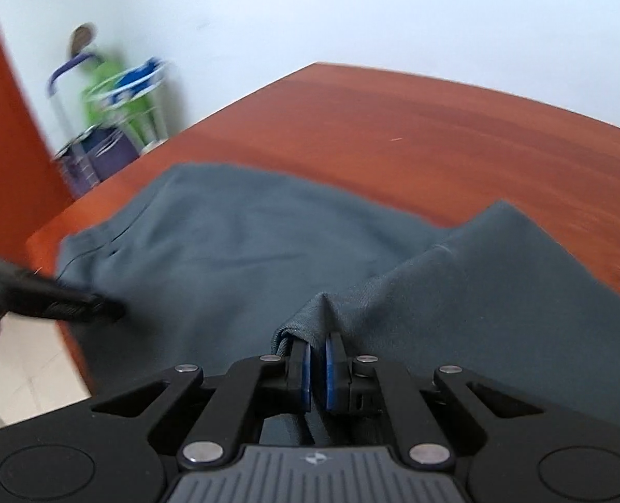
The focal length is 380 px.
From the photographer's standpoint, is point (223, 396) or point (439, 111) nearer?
point (223, 396)

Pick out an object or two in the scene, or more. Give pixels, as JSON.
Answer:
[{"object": "trousers", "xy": [484, 291]}]

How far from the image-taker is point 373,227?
0.282 m

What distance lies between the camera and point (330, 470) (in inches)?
2.05

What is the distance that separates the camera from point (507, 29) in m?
0.496

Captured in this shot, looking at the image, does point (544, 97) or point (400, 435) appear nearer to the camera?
point (400, 435)

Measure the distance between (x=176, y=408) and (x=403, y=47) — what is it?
0.747 m

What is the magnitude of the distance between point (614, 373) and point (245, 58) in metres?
1.048

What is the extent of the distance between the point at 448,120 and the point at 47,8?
184.9cm

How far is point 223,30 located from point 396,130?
745mm

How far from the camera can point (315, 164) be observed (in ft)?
1.428

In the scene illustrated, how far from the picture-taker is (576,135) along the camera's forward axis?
1.197 ft

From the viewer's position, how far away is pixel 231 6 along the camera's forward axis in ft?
2.765

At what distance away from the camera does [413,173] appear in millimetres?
379

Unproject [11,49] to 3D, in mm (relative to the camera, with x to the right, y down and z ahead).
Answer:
(-1409, -926, 1199)

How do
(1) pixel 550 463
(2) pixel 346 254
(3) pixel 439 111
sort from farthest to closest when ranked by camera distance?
(3) pixel 439 111 > (2) pixel 346 254 > (1) pixel 550 463

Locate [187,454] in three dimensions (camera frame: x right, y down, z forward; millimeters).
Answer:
(-20, 33, 54)

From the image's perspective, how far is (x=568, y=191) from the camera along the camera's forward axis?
305 mm
